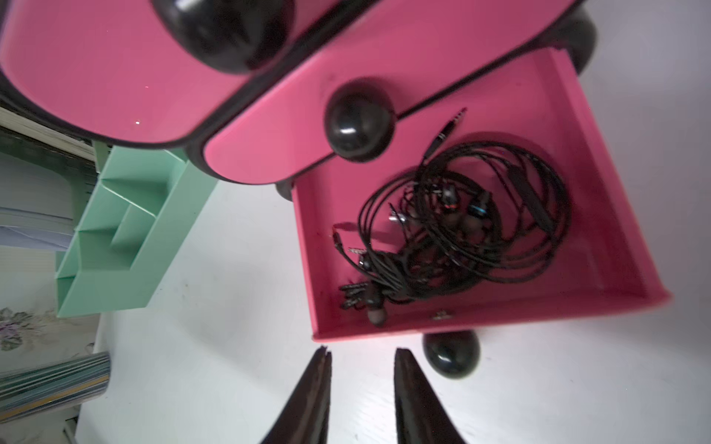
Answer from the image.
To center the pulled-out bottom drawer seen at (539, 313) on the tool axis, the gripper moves 79mm to the right and 5mm up.
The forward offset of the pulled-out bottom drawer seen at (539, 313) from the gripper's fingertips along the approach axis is 19mm.
